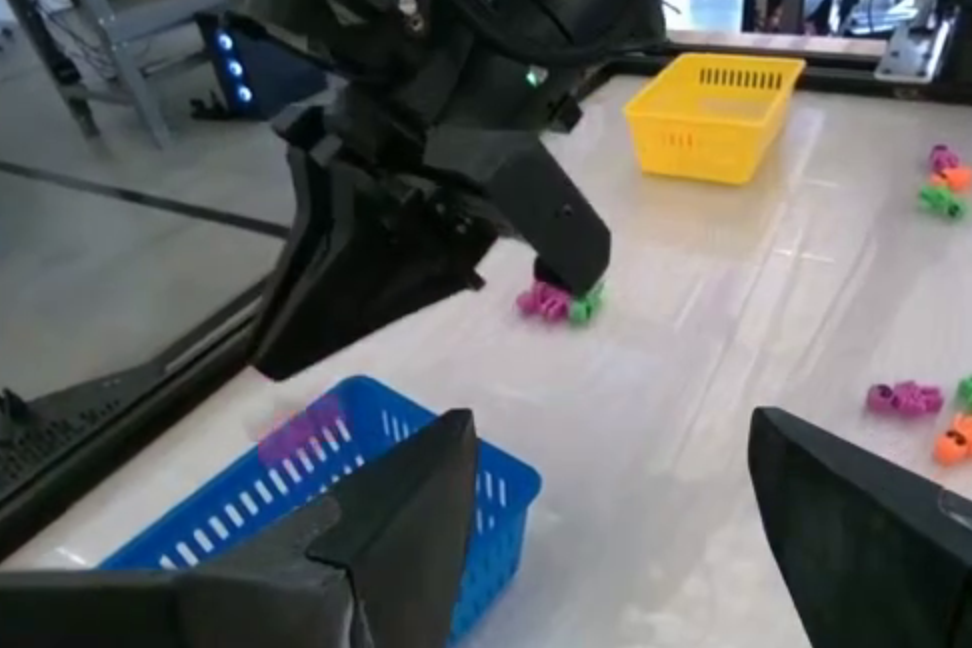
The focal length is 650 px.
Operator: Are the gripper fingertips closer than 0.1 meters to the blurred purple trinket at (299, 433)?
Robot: No
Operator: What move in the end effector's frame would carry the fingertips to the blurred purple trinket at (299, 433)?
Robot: Left by 0.124 meters, down by 0.087 meters, forward by 0.158 meters
